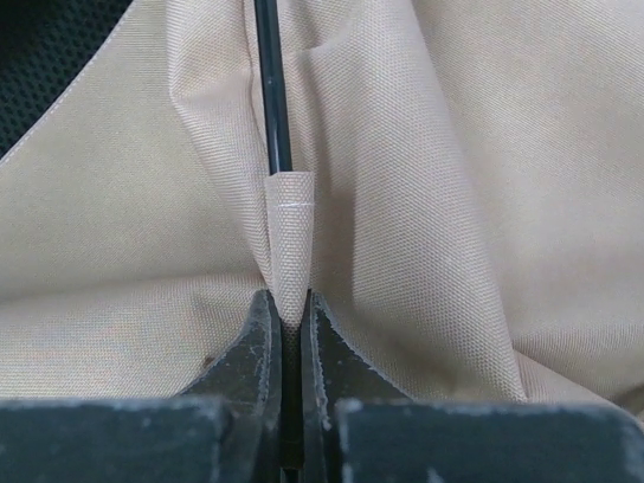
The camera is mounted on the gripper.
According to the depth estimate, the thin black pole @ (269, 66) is 0.133 m from the camera.
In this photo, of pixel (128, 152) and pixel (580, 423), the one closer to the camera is pixel (580, 423).
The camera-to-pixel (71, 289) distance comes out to 0.180 m.
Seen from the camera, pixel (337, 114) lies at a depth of 0.142 m.
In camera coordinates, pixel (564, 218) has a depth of 0.193 m.
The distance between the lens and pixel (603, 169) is 0.190 m.
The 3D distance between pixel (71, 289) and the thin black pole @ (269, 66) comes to 0.109 m.
